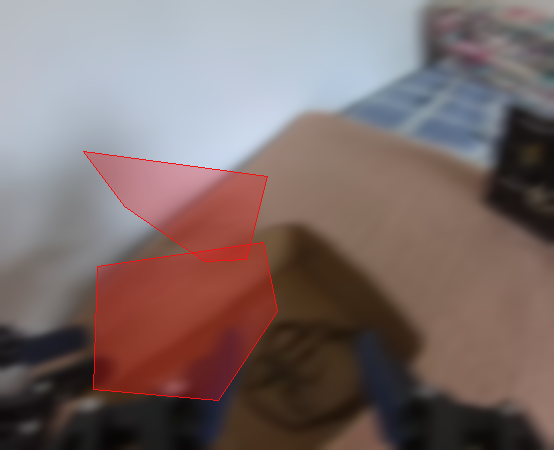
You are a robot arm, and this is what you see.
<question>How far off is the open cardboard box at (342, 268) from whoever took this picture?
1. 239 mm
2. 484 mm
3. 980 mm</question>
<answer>1</answer>
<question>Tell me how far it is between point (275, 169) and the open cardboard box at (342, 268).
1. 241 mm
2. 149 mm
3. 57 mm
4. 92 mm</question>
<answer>1</answer>
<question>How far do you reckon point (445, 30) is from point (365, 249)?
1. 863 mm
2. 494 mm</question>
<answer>1</answer>
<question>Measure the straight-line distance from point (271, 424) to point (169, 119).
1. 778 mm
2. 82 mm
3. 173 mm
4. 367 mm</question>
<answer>4</answer>
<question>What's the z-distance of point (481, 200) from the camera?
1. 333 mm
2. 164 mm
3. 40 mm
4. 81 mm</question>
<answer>1</answer>
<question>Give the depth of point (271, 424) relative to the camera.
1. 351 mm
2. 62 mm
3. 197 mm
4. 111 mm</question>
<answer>3</answer>
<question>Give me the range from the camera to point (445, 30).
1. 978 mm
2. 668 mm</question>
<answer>2</answer>
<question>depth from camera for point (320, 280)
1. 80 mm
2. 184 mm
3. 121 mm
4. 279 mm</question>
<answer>4</answer>
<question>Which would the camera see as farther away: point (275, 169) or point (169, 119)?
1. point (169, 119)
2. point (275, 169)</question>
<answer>2</answer>
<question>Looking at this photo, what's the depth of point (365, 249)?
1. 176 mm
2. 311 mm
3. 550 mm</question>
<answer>2</answer>
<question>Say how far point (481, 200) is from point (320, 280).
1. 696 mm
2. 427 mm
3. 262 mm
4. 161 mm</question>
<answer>3</answer>
